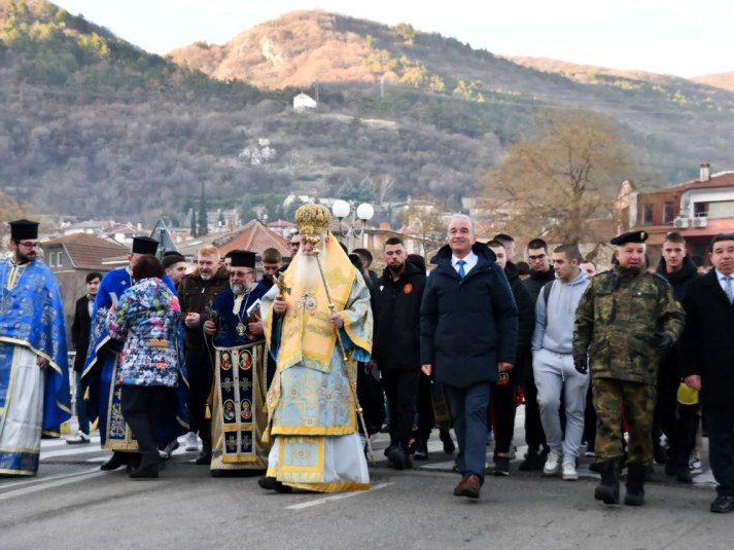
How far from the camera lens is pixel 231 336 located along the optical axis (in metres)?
11.5

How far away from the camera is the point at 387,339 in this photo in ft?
39.2

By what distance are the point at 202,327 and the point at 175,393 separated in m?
0.69

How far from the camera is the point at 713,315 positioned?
941cm

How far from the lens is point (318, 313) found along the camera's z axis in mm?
10254

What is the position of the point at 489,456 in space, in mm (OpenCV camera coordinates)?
(1223, 1820, 12856)

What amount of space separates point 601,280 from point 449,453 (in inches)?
159

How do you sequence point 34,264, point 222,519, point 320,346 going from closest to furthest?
point 222,519, point 320,346, point 34,264

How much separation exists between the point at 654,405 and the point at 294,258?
309 centimetres

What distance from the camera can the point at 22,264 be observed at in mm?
11954

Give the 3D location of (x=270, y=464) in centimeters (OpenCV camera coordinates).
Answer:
(-75, 147, 998)

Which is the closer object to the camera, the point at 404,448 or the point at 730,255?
the point at 730,255

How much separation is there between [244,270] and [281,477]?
249 centimetres

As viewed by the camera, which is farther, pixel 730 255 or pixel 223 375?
pixel 223 375

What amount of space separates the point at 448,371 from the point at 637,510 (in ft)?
5.73

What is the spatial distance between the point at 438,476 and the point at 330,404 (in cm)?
143

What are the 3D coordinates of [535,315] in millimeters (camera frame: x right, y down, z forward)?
(1495, 356, 11400)

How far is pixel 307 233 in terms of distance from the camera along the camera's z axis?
10279mm

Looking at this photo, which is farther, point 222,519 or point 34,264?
point 34,264

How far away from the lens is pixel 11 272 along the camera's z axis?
11.9m

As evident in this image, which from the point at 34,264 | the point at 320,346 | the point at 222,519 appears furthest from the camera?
the point at 34,264

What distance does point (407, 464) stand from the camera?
11528mm

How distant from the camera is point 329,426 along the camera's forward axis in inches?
393
